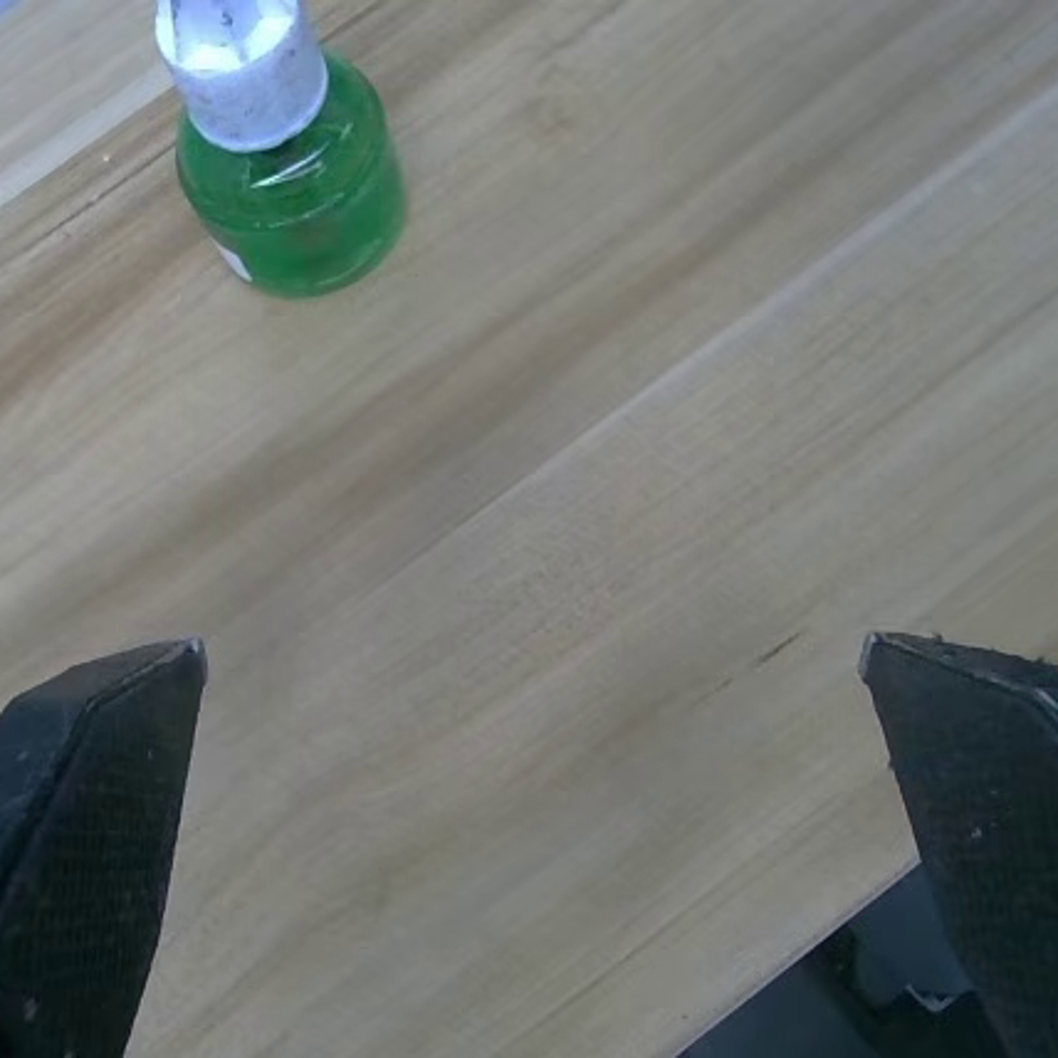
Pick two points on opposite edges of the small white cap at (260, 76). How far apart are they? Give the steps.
Real size: about 2.6 cm
Edge pixels: (174, 76), (325, 76)
Size in pixels = 325 - 174 = 151 px
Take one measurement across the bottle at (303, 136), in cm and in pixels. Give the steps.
Real size: about 4.1 cm
Edge pixels: (177, 156), (387, 124)
Size in pixels = sqrt((387 - 177)^2 + (156 - 124)^2) = 212 px
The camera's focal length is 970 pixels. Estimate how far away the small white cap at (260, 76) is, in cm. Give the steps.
Depth = focal length * real size / size in pixels = 970 * 2.6 / 151 = 16.7 cm
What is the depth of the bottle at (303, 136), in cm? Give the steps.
Depth = focal length * real size / size in pixels = 970 * 4.1 / 212 = 18.8 cm
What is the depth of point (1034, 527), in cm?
18.4
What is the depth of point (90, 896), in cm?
7.0
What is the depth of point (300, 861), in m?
0.19
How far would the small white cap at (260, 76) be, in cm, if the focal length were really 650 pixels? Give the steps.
Depth = focal length * real size / size in pixels = 650 * 2.6 / 151 = 11.2 cm
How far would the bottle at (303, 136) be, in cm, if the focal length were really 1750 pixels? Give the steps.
Depth = focal length * real size / size in pixels = 1750 * 4.1 / 212 = 33.8 cm
